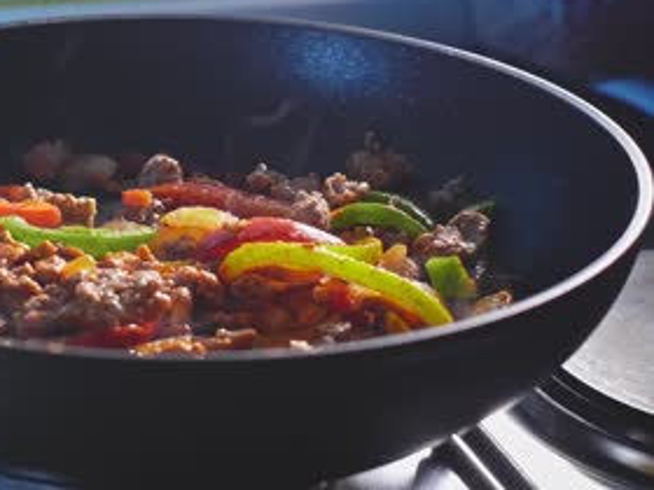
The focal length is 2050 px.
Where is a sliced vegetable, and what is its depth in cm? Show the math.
Location: (342, 271)
Opposite edges: (230, 253), (451, 316)
Span in pixels = √((451 − 230)² + (316 − 253)²) = 230 px
Physical span ≈ 7.6 cm
Depth = focal length × physical span ÷ span in pixels = 2050 × 7.6 ÷ 230 = 67.7 cm
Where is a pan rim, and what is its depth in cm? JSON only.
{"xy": [241, 355], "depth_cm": 54.4}
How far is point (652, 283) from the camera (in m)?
0.812
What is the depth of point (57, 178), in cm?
85.2
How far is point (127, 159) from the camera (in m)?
0.860
